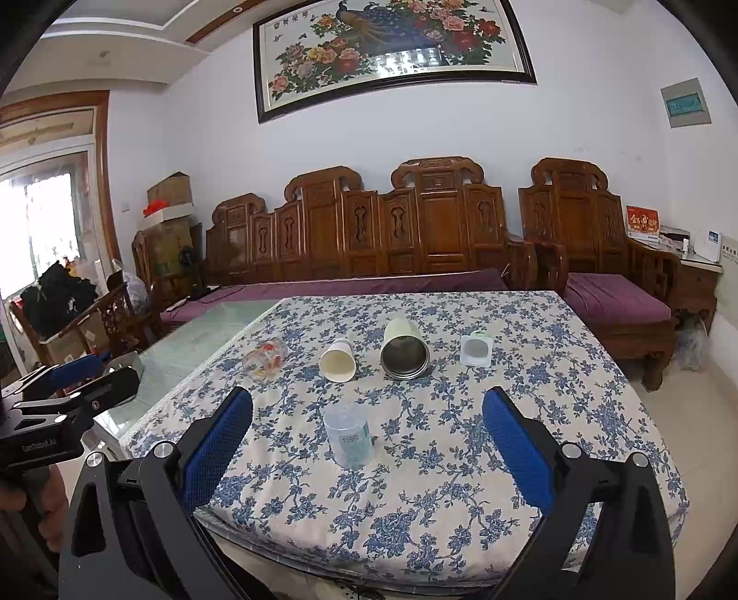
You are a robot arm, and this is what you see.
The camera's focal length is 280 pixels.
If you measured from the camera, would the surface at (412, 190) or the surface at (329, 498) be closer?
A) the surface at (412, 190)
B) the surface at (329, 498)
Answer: B
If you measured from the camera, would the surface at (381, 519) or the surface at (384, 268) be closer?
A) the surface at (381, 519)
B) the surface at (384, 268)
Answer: A
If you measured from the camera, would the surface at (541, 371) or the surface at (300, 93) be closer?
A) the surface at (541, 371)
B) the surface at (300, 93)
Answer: A
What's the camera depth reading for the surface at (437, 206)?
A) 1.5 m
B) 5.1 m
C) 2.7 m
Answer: A
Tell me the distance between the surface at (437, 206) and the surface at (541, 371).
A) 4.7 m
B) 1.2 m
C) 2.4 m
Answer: B
